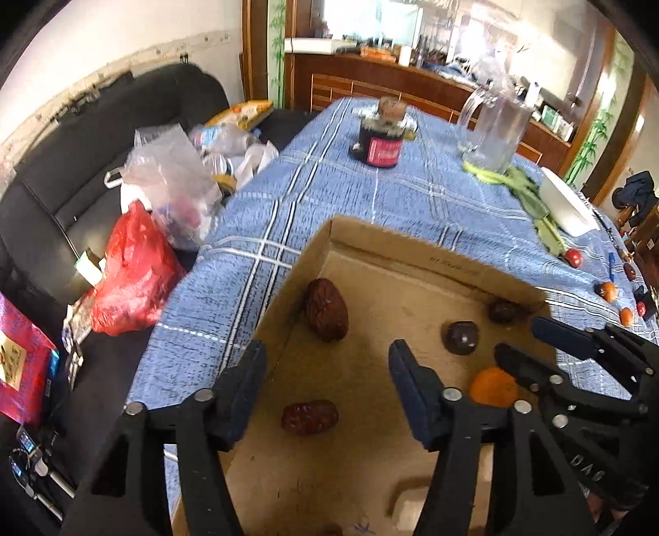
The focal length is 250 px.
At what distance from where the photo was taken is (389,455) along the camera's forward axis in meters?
0.122

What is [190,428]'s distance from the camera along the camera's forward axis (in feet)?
0.181

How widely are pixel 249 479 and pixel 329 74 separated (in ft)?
3.759

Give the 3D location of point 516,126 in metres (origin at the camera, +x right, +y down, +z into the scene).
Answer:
(0.285, -0.228, 0.252)

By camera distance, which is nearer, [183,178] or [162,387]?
[162,387]

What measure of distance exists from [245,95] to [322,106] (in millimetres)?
476

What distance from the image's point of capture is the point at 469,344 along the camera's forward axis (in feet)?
0.503

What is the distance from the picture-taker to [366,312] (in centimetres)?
18.0

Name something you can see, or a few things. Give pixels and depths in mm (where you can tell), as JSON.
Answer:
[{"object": "open cardboard box", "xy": [412, 253], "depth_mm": 182}, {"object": "dark round fruit", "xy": [460, 337], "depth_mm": 156}, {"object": "cork lid", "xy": [392, 109], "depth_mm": 235}, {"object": "glass pitcher", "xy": [494, 132]}, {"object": "black sofa", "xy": [61, 206]}]

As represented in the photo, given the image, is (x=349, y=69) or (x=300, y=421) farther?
(x=349, y=69)

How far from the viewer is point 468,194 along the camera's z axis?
29.0cm

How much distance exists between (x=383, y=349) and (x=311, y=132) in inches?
12.51

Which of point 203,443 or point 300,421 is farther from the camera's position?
point 300,421

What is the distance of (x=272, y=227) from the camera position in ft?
0.687

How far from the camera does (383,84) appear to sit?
0.715 meters

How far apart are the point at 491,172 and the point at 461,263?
0.862ft

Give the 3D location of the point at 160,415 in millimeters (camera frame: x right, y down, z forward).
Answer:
(-58, 47, 63)

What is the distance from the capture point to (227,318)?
6.38 inches
